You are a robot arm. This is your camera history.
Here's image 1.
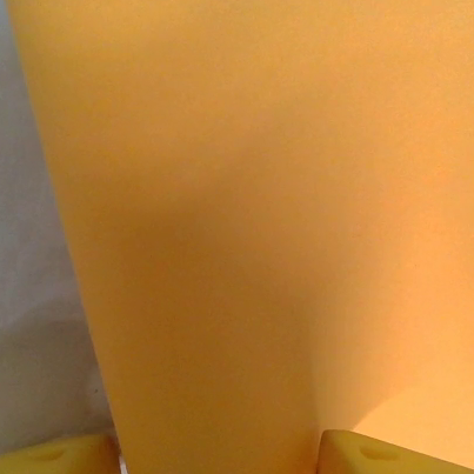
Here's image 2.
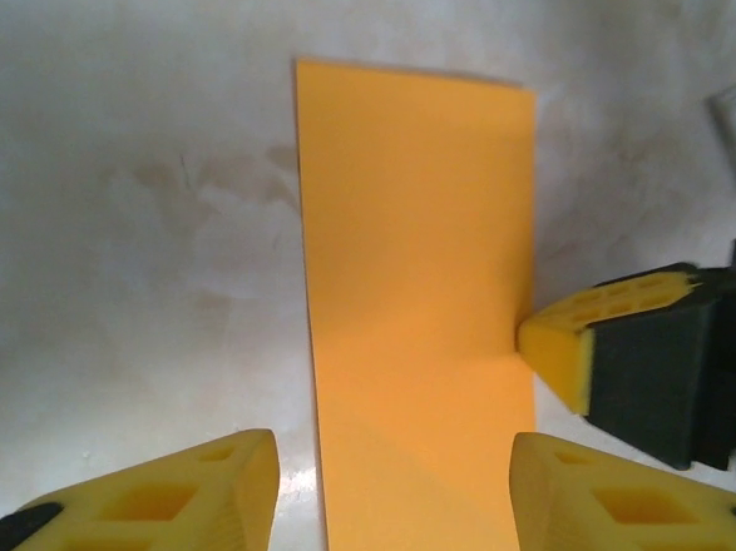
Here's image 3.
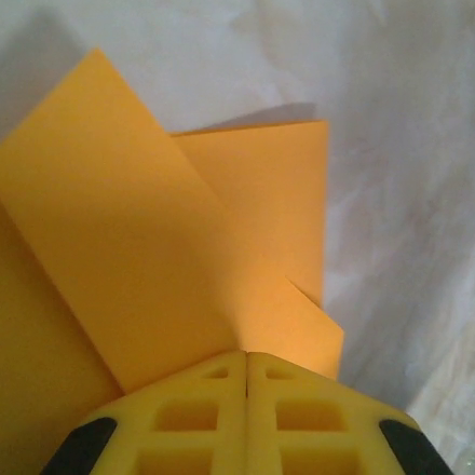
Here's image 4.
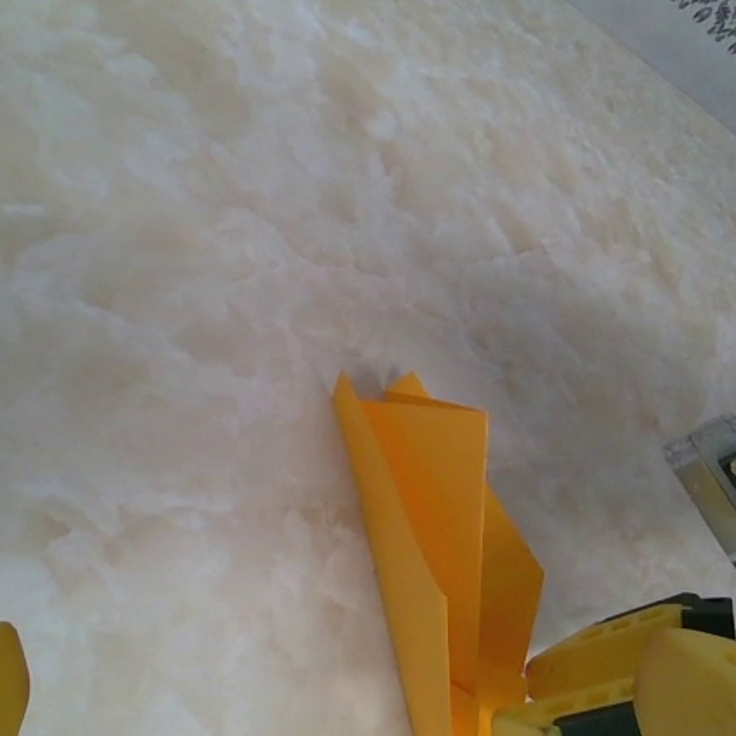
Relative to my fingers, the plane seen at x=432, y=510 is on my right.
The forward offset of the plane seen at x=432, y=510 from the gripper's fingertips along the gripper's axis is 0.141 m.
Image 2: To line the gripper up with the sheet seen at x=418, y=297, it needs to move 0.008 m right.
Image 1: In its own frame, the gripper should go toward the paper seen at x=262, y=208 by 0.009 m right and 0.047 m up.
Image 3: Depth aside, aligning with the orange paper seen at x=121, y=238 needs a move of 0.020 m left and 0.040 m up.
